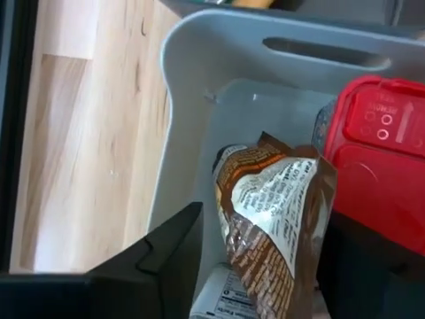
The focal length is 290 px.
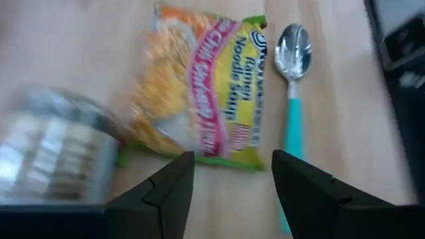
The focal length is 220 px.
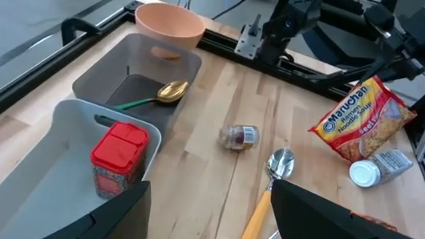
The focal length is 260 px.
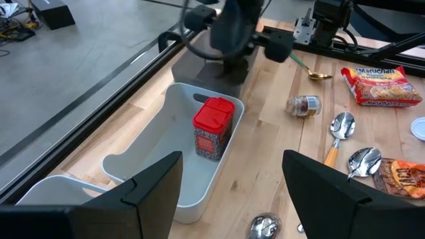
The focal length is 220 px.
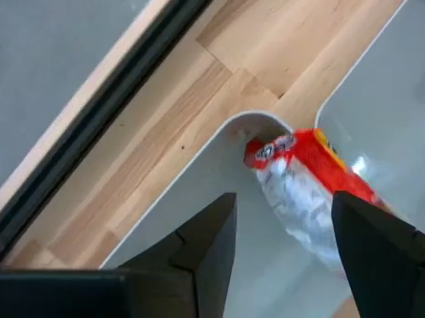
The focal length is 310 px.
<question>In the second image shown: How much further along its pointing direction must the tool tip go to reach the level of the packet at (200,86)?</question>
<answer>57 mm</answer>
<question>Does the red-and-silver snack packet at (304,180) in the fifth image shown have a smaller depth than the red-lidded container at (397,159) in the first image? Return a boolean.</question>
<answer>False</answer>
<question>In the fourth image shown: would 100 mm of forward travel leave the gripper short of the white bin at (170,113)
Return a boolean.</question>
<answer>True</answer>
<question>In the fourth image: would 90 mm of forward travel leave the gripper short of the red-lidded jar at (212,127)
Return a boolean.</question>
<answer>True</answer>
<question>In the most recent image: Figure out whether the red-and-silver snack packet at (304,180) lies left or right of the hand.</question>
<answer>Right</answer>
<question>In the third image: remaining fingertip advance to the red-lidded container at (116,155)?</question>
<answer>165 mm</answer>
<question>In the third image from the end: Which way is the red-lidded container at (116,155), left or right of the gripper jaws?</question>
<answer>Left</answer>
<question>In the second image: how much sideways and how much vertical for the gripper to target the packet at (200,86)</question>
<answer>21 mm to the left and 26 mm up</answer>
